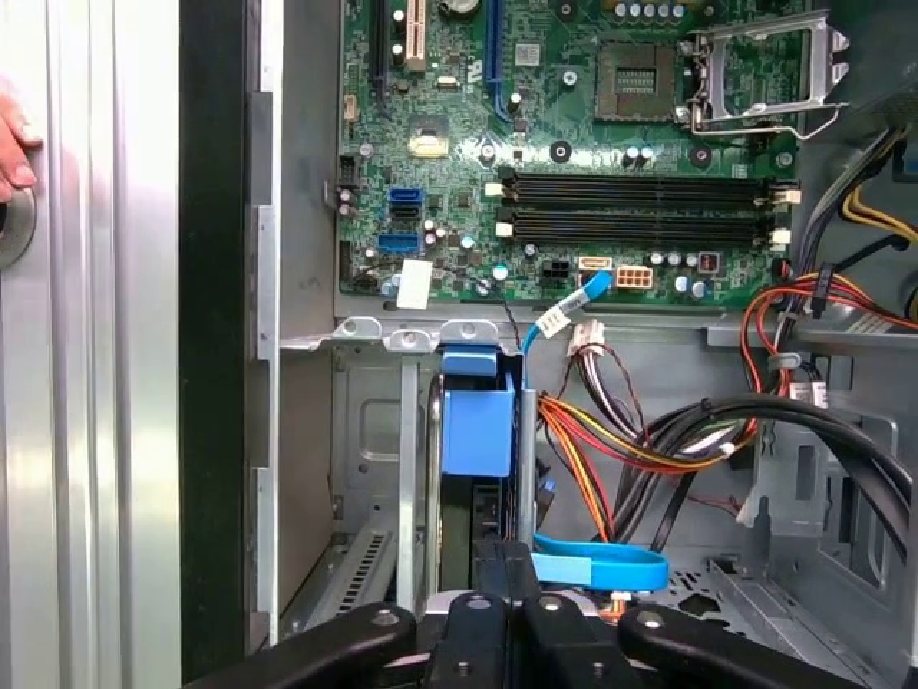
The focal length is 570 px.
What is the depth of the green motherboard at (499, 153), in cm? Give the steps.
Physical size ≈ 24.4 cm
Edges: (340, 153), (795, 153)
Size in the image = 795 - 340 = 455 px
Distance = focal length * physical size / size in the image = 570 * 24.4 / 455 = 30.6 cm
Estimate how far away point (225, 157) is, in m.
0.156
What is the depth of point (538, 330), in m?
0.268
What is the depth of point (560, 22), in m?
0.301
